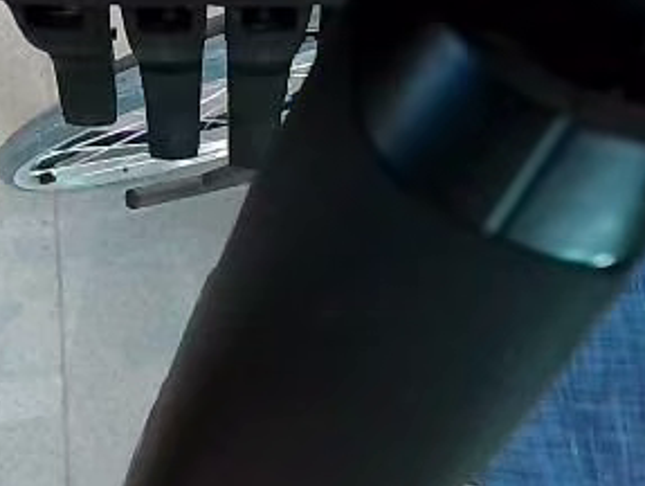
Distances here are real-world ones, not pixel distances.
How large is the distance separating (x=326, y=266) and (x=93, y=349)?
26.54 inches

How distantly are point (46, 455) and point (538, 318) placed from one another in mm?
669

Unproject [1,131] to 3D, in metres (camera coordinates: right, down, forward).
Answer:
(-0.319, -0.111, 0.638)

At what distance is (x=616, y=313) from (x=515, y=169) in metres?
0.44

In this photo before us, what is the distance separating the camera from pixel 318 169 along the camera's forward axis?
0.194ft

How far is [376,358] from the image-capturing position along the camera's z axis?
0.205 feet

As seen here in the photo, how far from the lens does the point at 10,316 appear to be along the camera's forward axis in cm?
62.3

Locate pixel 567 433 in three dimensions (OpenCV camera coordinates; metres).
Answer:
(0.160, 0.127, 0.493)

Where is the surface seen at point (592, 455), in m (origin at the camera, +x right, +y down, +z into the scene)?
(0.173, 0.139, 0.486)

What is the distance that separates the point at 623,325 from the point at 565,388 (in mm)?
60

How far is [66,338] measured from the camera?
66.1 centimetres

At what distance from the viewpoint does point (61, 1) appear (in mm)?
83

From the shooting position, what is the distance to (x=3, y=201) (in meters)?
0.63

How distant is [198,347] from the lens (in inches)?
2.92

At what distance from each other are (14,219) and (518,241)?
26.14 inches

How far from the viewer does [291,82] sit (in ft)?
0.53

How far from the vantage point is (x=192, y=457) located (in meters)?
0.08
